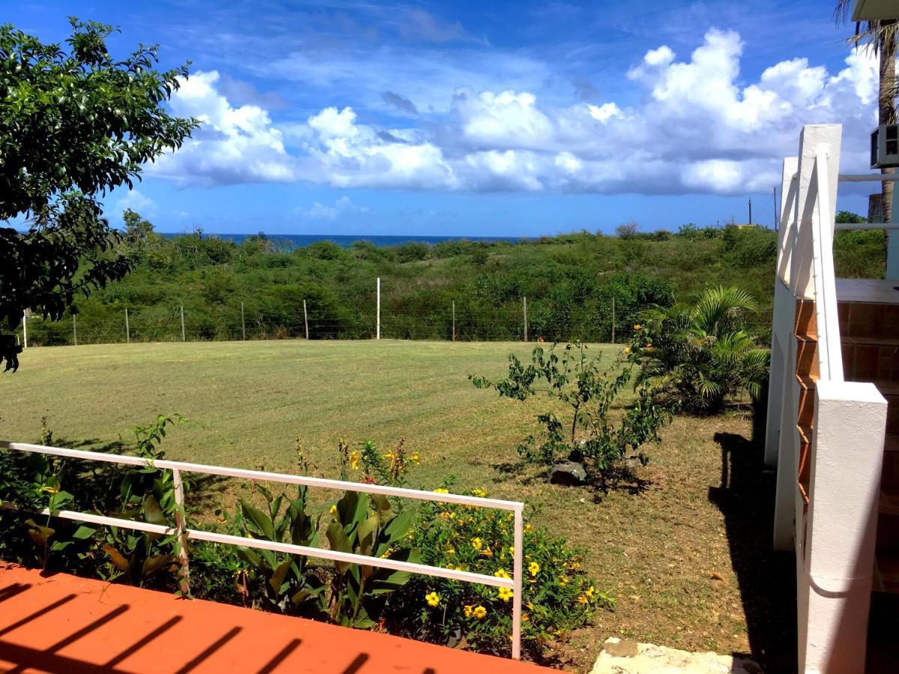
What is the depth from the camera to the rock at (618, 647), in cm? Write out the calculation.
Edge pixels: (603, 646), (638, 649)
Real size across the view ≈ 18.6 cm
Apparent size = √((638 − 603)² + (649 − 646)²) = 35 px
Focal length ≈ 700 px
Depth = focal length × real size ÷ apparent size = 700 × 18.6 ÷ 35 = 372.0 cm
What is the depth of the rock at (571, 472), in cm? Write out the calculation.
Edge pixels: (550, 473), (587, 474)
Real size across the view ≈ 34.5 cm
Apparent size = √((587 − 550)² + (474 − 473)²) = 37 px
Depth = focal length × real size ÷ apparent size = 700 × 34.5 ÷ 37 = 652.7 cm
